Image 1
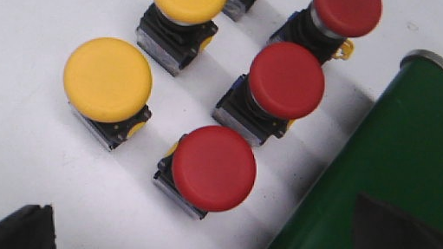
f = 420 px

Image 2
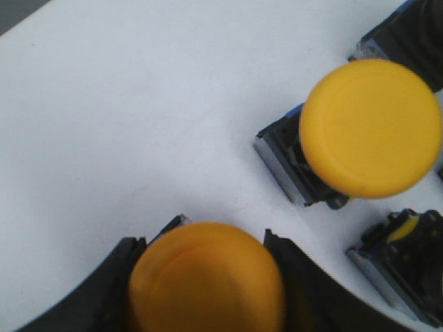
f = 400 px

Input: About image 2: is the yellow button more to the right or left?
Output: right
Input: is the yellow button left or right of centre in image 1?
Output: left
